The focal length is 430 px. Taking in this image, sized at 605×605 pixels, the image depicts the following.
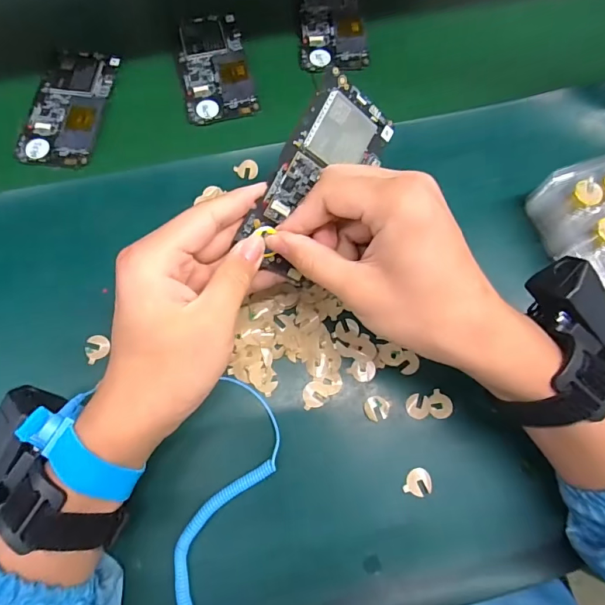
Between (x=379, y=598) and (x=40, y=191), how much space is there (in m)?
0.39

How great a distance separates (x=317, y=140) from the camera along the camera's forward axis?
0.26 m

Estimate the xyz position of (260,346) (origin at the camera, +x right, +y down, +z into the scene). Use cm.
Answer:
(-3.1, 3.2, 31.9)

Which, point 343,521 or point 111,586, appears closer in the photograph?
point 111,586

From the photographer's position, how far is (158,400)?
0.725ft

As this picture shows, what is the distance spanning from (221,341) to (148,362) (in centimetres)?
3.8

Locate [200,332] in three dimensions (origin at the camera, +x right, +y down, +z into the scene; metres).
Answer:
(-0.053, 0.015, 0.221)

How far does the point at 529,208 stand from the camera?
0.36m

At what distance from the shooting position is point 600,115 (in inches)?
15.43

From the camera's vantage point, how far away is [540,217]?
0.35 meters

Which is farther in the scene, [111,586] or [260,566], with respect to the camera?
[260,566]

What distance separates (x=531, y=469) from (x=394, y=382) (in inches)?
4.26

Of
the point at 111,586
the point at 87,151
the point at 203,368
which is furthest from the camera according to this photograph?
the point at 87,151

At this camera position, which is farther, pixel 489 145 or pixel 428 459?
pixel 489 145

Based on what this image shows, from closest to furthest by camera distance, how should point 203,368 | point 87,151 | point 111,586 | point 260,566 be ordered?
point 203,368 → point 111,586 → point 260,566 → point 87,151

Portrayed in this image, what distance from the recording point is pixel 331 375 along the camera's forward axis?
0.32 meters

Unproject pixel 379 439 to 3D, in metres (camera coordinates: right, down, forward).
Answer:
(0.054, 0.096, 0.310)

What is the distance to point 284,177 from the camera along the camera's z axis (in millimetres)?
262

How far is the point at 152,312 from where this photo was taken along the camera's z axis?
21.7cm

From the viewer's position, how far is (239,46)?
409 millimetres

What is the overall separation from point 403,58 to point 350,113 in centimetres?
41.9

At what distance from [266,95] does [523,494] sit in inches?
15.08

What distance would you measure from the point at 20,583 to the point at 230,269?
18.9cm
